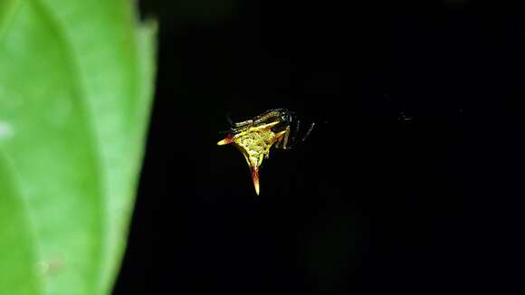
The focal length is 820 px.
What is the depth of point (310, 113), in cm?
12.1
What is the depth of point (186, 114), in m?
0.13
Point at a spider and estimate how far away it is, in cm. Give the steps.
Pixel: (264, 137)
Endpoints: (219, 145), (314, 123)
Size in the image = sqrt((314 - 219)**2 + (145 - 123)**2) = 98 px
True size ~ 1.3 cm
Distance = focal length * true size / size in the image = 820 * 1.3 / 98 = 10.9 cm
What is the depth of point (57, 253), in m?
0.07
